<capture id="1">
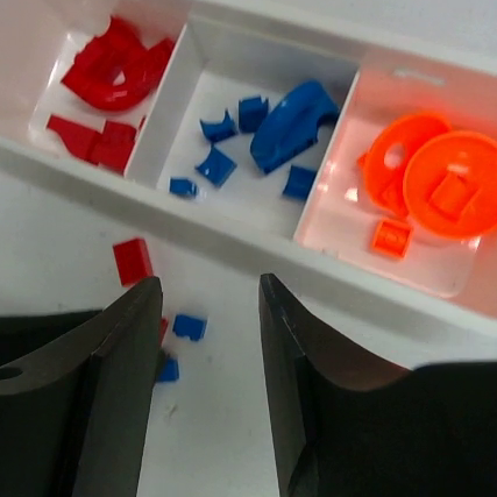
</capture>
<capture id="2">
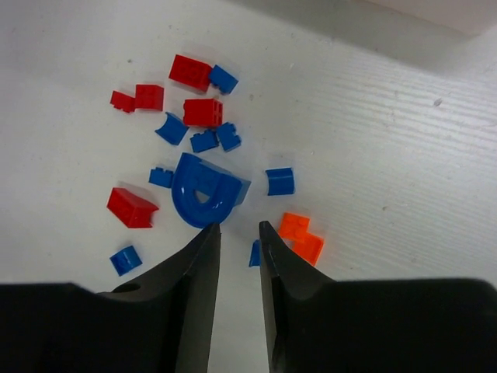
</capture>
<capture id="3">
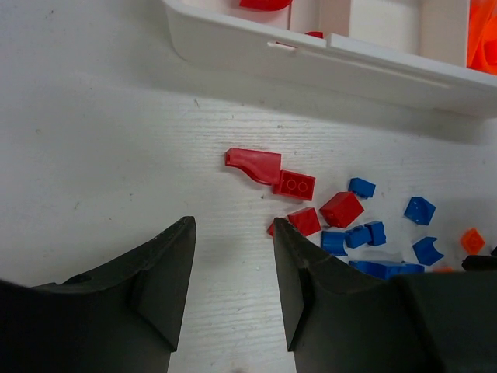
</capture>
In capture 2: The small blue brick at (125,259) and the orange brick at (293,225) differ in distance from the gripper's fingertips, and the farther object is the small blue brick.
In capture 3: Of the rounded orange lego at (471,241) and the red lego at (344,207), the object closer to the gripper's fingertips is the red lego.
